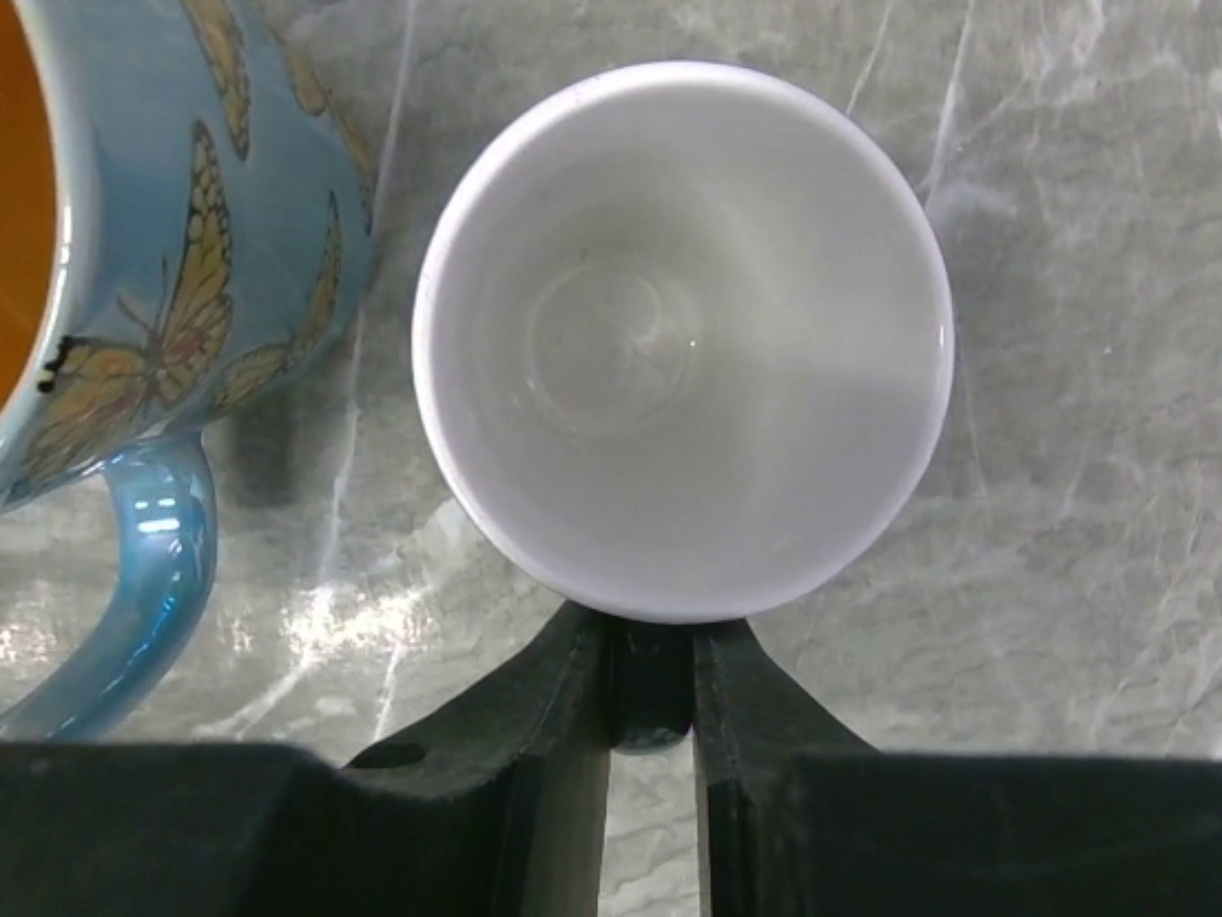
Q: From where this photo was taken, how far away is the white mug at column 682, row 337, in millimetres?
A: That's 174mm.
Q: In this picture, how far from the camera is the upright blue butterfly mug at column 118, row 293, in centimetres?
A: I'd say 8.5cm.
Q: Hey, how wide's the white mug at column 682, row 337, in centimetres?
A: About 6.4cm.
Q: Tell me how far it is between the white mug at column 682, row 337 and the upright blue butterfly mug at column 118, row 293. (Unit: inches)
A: I get 4.1in.
